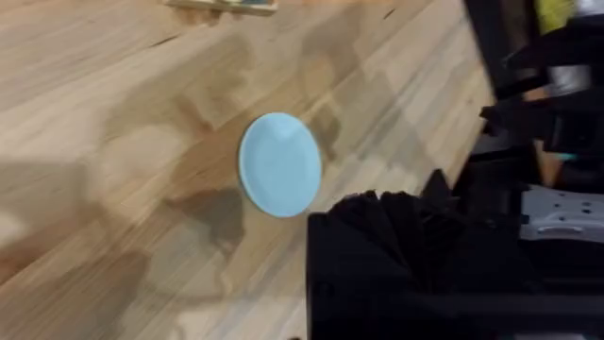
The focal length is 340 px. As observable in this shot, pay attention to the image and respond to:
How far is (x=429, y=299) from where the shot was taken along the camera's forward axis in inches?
4.61

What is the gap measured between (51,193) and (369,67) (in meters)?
0.433

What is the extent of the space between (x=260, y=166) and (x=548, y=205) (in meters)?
0.373

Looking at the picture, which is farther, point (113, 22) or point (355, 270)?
point (113, 22)

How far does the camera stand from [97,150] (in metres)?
0.264

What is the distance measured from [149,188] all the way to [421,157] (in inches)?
18.26

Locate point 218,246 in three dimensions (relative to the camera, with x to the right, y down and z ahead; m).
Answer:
(-0.076, 0.068, 0.322)

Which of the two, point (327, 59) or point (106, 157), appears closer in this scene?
point (106, 157)

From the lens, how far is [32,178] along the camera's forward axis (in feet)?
0.771

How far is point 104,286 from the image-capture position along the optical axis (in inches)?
10.06

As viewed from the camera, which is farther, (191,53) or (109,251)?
(191,53)

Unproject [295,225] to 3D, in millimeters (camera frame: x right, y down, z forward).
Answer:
(-4, 59, 390)

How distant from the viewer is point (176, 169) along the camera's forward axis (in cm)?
30.3

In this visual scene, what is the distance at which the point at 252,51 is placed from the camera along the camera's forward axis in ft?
1.229

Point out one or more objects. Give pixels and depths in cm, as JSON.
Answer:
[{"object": "blue plate", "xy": [279, 164], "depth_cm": 37.9}]

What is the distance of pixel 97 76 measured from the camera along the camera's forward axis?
0.885ft

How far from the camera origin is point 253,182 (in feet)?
1.148

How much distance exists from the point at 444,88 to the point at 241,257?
0.555 metres
